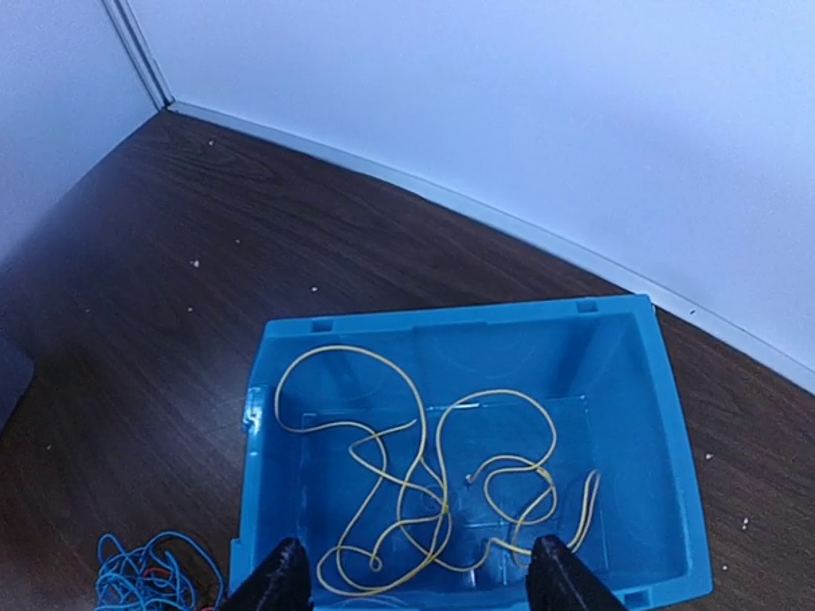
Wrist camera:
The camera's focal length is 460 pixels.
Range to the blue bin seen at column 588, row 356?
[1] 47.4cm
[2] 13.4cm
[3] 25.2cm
3
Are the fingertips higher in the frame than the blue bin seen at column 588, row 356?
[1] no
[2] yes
1
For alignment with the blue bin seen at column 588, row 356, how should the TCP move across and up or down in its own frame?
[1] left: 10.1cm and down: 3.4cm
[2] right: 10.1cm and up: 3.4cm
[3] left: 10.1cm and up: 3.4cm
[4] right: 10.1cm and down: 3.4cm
4
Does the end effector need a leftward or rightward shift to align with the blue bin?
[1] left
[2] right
2
